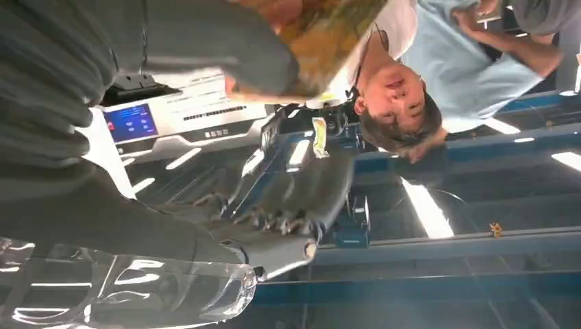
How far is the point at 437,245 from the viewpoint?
2.241m

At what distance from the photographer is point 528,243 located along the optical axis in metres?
2.110

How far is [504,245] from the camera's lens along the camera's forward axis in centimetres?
214.5

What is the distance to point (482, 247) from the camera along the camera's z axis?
2.177 metres

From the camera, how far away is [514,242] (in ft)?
6.970

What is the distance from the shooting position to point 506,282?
1.917m

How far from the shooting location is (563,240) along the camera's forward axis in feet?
6.781

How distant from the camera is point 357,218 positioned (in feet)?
7.267
